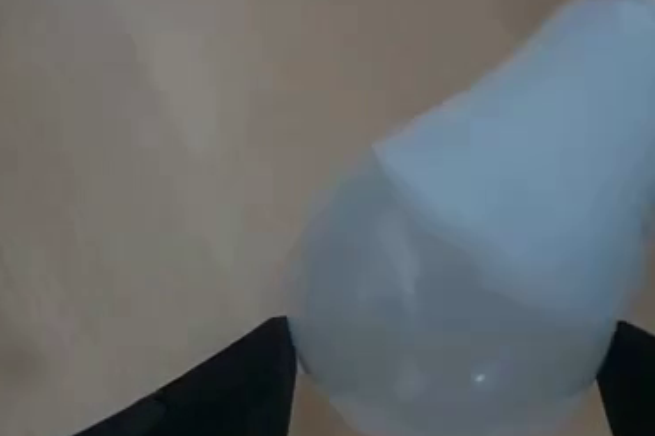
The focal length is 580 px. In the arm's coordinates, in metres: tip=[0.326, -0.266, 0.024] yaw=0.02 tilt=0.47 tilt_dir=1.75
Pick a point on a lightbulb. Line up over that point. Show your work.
Lightbulb: pixel (475, 275)
Where the gripper would land: (442, 336)
Offset right in the image ~ 0.007 m
Offset up in the image ~ 0.013 m
Image right, in the arm's axes = (cos(yaw), sin(yaw)) = (cos(0.02), sin(0.02)) = (1.000, 0.020)
Image up, in the arm's axes = (-sin(yaw), cos(yaw)) = (-0.020, 1.000)
Move = offset right * image right + offset up * image up = 0.007 * (1.000, 0.020) + 0.013 * (-0.020, 1.000) = (0.007, 0.013) m
Goal = tip + move = (0.326, -0.266) + (0.007, 0.013) = (0.333, -0.253) m
Distance to move = sqrt(0.007**2 + 0.013**2) = 0.015 m
Lined up before the move (within 0.02 m)? 0.015 < 0.02, so yes
